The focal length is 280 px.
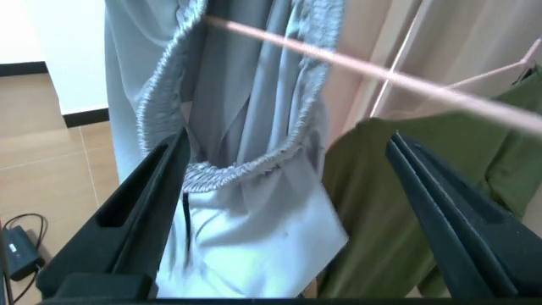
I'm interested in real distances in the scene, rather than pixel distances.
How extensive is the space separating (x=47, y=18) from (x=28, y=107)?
75.5 centimetres

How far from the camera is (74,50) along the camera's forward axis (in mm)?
1495

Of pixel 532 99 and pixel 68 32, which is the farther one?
pixel 68 32

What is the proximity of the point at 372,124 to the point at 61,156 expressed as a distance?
1.753 meters

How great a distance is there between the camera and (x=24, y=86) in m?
1.938

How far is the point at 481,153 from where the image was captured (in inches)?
14.64

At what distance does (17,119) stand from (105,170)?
2.559 feet

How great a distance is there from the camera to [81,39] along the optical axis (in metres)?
1.478

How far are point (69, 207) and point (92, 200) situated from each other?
0.316 feet

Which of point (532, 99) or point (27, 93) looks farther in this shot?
point (27, 93)

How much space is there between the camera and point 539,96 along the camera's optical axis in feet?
1.099

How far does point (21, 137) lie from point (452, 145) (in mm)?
2083

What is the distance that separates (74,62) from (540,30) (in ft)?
6.286

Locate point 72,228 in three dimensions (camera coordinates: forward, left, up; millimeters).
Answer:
(1198, 874, -336)

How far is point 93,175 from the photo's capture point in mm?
1437

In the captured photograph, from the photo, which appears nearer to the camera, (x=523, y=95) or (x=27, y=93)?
(x=523, y=95)

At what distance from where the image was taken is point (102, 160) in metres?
1.525

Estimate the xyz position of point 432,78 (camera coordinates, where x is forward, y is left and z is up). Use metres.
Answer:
(0.618, -0.372, 0.170)

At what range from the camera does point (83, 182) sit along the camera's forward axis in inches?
55.02

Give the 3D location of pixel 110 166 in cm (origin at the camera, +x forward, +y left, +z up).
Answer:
(149.3, 87.3, -7.5)

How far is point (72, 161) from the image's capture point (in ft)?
4.901
